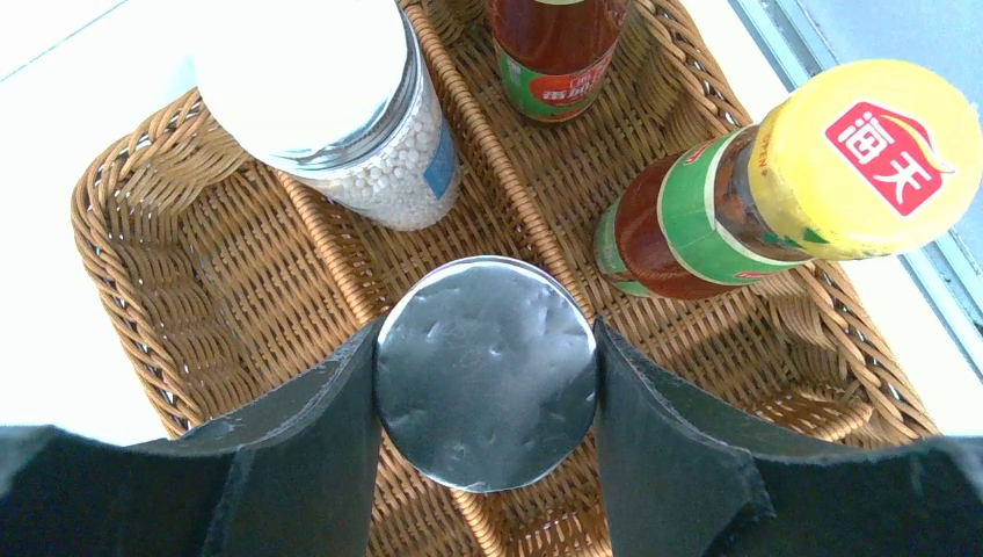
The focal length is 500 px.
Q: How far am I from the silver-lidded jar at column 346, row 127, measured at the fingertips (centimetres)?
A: around 7.0cm
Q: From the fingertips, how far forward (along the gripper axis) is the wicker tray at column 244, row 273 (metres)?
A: around 0.098m
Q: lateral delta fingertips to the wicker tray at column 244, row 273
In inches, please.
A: left by 5.5in
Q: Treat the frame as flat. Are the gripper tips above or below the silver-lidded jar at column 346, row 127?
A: below
